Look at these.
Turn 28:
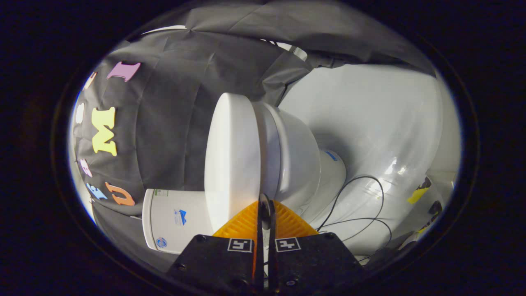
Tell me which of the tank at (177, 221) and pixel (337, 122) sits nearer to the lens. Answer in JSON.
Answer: {"result": "tank at (177, 221)"}
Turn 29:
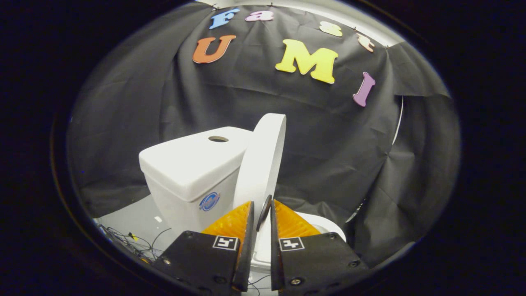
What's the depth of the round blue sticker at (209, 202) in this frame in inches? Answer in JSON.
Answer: {"result_in": 7.0}
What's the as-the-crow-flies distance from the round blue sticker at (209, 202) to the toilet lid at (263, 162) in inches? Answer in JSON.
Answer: {"result_in": 4.7}
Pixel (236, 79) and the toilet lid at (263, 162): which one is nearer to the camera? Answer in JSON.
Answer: {"result": "toilet lid at (263, 162)"}
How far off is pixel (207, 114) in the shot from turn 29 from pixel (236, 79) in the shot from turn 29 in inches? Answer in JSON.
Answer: {"result_in": 13.8}
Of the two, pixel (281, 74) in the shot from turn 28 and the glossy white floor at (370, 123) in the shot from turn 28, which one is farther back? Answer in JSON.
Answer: {"result": "pixel (281, 74) in the shot from turn 28"}
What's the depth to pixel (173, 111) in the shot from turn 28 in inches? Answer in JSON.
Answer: {"result_in": 27.0}
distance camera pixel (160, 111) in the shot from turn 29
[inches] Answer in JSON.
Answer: {"result_in": 29.6}
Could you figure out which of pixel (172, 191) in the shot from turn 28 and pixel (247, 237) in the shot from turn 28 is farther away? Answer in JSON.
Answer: {"result": "pixel (172, 191) in the shot from turn 28"}
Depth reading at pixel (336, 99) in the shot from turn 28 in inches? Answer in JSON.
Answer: {"result_in": 20.2}
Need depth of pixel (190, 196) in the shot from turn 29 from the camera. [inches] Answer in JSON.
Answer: {"result_in": 5.4}
